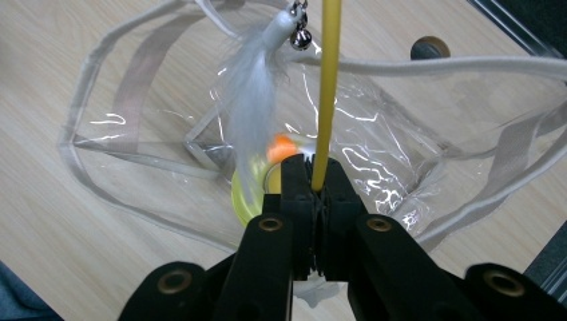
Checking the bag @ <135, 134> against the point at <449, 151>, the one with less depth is the bag @ <135, 134>.
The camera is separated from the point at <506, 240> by 33.9 centimeters.
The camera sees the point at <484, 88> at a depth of 35.1 centimeters.
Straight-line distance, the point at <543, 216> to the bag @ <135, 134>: 46.0 centimeters.
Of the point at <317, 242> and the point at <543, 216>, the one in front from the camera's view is the point at <317, 242>.
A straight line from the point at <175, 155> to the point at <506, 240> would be 40.0 centimeters long.
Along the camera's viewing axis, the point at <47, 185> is 33.5 centimeters out.
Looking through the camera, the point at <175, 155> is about 33.8 centimeters away.
